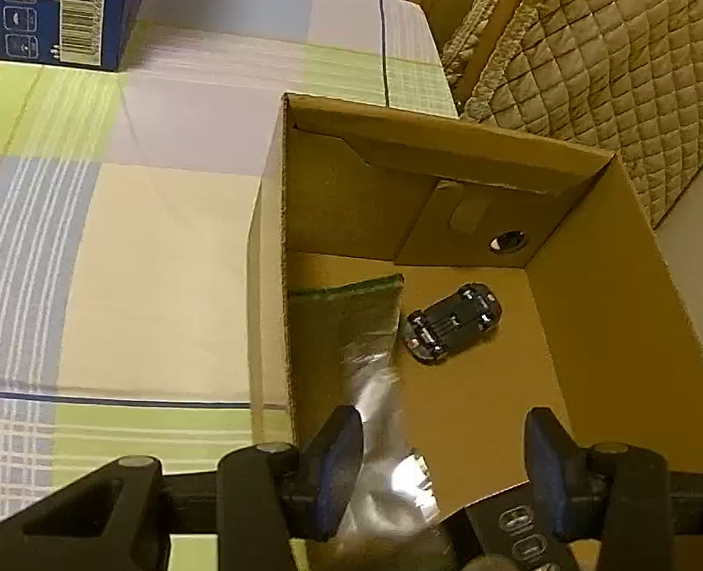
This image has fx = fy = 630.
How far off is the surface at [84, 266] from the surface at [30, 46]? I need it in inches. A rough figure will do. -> 8 in
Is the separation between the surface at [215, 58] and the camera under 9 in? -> no
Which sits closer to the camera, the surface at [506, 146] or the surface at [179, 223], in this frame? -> the surface at [506, 146]
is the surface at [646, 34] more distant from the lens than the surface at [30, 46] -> yes
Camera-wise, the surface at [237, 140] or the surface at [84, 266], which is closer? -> the surface at [84, 266]
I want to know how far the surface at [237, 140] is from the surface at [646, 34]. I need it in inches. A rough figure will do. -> 19 in
